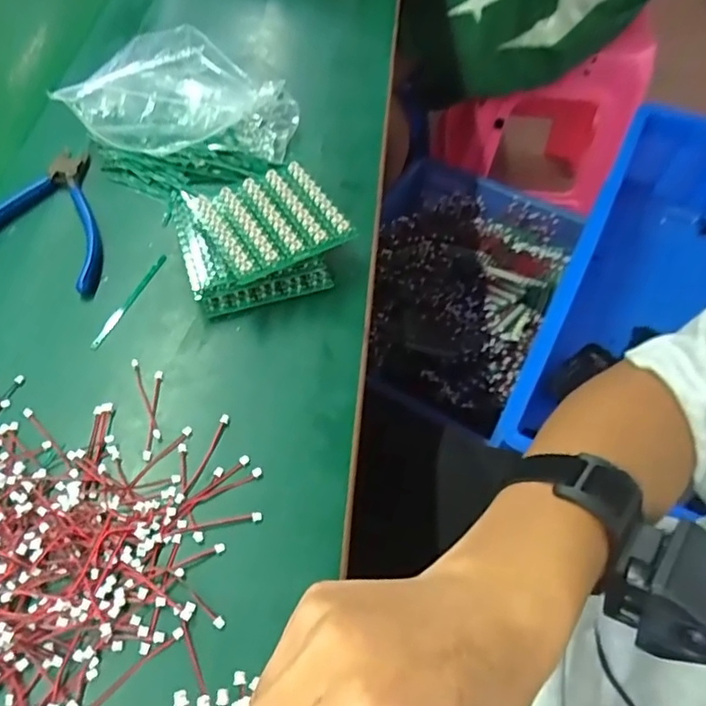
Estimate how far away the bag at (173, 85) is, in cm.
44.4
